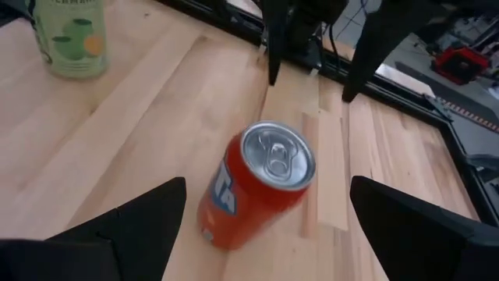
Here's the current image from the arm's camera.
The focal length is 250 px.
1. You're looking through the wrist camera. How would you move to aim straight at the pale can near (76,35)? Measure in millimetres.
182 mm to the left and 68 mm up, roughly.
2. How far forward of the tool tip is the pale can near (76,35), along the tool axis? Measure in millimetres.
Roughly 174 mm.
